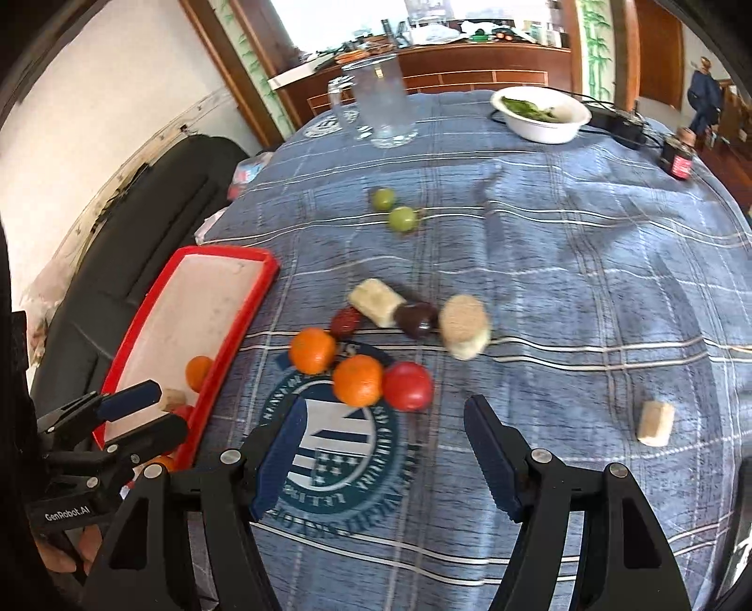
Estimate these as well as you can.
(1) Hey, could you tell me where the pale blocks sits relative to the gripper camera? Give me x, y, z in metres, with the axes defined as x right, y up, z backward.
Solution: [-0.005, 0.016, -0.211]
